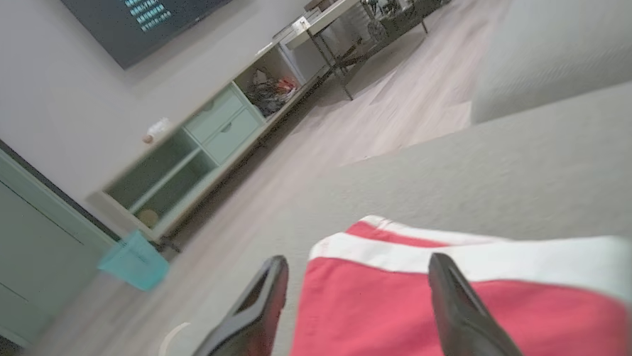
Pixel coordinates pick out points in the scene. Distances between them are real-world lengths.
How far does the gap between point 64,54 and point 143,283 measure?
134.2 cm

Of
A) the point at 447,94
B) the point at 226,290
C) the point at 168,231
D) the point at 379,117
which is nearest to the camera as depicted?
the point at 226,290

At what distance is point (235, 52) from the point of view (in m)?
2.792

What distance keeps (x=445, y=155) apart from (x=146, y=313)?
67.83 inches

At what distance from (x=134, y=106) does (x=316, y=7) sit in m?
1.629

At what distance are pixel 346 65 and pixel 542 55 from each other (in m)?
2.511

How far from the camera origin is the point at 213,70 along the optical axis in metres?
2.665

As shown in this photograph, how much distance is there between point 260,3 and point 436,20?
1.351 metres

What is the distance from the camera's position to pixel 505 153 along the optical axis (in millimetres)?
277

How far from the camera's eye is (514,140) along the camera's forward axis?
11.31 inches

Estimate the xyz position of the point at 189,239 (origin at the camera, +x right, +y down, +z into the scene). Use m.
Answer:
(-0.749, 0.366, 2.128)

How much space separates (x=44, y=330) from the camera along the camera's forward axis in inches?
101.01

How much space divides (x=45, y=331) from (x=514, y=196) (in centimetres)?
332.2

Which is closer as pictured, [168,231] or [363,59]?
[168,231]

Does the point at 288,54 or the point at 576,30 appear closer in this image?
the point at 576,30

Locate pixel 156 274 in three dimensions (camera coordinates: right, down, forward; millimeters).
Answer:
(-828, 505, 1850)

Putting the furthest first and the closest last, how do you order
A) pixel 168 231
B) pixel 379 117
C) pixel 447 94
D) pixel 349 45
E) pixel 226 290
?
1. pixel 349 45
2. pixel 168 231
3. pixel 379 117
4. pixel 447 94
5. pixel 226 290

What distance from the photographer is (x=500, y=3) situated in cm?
198.4

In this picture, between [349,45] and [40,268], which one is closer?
[40,268]

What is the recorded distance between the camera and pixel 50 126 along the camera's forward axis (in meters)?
2.056

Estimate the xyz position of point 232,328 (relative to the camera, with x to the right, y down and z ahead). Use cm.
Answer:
(-2.0, 3.5, 7.9)

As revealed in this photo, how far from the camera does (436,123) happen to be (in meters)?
1.291

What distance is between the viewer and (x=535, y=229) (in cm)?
19.4
